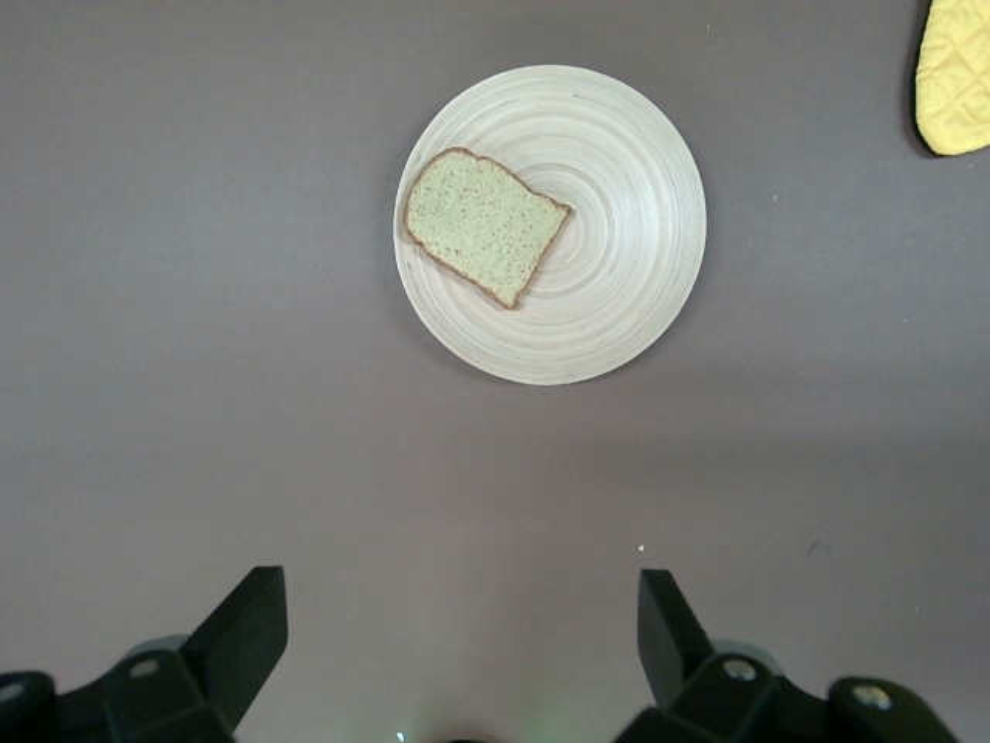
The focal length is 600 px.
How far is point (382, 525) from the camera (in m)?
0.666
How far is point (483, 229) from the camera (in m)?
0.584
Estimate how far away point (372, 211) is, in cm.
62.3
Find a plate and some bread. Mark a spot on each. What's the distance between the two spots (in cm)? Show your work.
Plate: at (573, 130), depth ≈ 58.8 cm
Bread: at (472, 215), depth ≈ 58.0 cm
Difference in the image plane ≈ 13.1 cm
Depth difference = 58.8 − 58.0 = 0.8 cm
Distance = √(difference in the image plane² + depth difference²) = √(13.1² + 0.8²) = 13.1 cm
